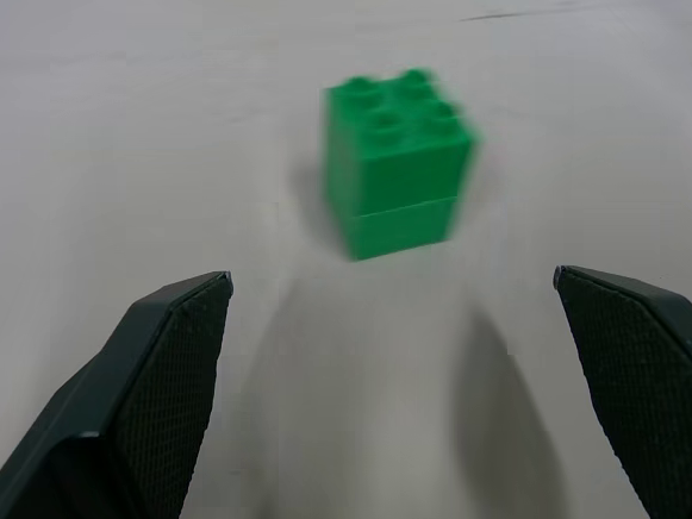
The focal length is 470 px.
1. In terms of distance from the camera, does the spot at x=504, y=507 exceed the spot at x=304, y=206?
No.
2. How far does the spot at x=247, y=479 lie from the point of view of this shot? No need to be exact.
Around 4 inches.
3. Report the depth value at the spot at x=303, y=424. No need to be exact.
Around 4 inches.
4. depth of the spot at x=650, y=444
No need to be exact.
Around 3 inches.
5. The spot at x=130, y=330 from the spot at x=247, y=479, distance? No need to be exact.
Around 2 inches.
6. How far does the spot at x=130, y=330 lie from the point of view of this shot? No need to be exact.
Around 3 inches.
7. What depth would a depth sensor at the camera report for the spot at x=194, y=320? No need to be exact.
Around 3 inches.
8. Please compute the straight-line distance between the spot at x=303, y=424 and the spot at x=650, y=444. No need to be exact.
Around 3 inches.
